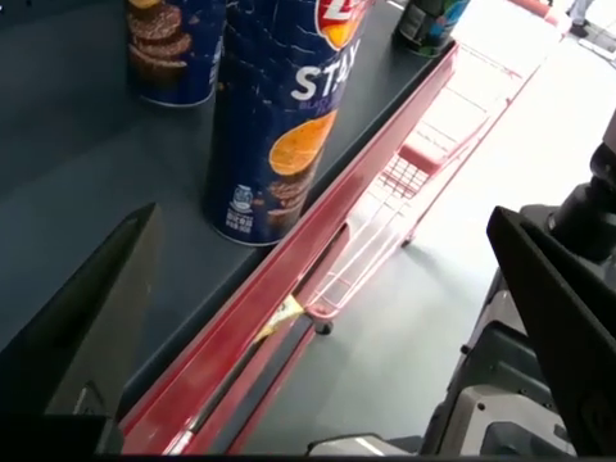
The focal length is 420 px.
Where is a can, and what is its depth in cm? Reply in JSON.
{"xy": [290, 37], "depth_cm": 16.9}
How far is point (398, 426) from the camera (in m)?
1.211
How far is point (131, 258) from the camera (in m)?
0.098
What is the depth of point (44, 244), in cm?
22.4
